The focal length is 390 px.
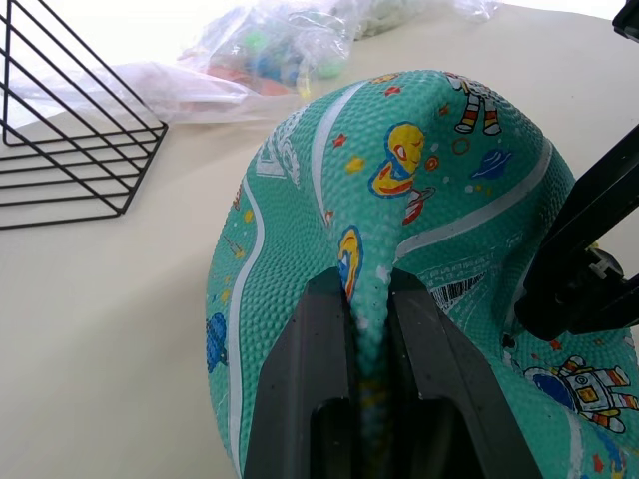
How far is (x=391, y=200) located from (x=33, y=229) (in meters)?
0.364

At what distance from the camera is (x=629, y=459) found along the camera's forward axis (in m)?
0.109

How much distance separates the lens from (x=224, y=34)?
514 millimetres

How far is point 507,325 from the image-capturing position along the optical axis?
13.7cm

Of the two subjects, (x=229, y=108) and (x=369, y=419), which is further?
(x=229, y=108)

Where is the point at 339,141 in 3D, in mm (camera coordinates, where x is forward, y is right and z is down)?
(89, 5, -23)

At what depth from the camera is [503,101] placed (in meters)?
0.116

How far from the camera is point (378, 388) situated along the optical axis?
68 mm

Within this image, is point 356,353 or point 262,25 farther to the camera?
point 262,25

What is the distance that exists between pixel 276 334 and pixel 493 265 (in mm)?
83

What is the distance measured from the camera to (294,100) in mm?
418

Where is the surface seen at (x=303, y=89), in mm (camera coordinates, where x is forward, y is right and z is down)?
(439, -18, -171)

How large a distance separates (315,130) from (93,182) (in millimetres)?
347

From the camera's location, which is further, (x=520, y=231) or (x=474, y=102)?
(x=520, y=231)

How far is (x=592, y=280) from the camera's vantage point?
0.119 meters

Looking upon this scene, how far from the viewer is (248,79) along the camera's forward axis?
0.455 m

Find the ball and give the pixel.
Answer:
(399, 230)

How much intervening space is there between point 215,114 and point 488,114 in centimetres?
34.5
